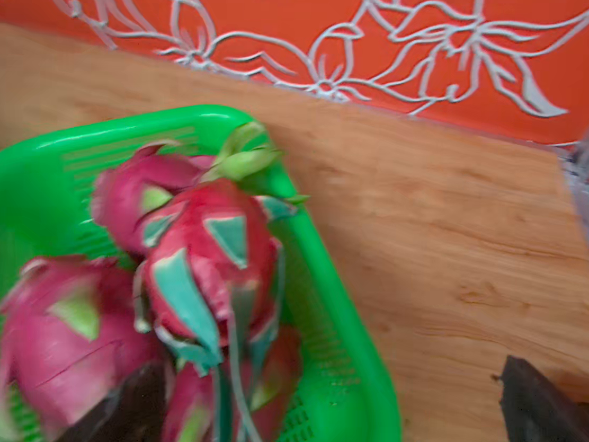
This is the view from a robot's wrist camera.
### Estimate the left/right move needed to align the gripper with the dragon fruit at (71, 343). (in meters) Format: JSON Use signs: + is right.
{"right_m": -0.177}

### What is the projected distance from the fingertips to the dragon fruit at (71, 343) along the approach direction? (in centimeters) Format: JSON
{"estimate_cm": 10.2}

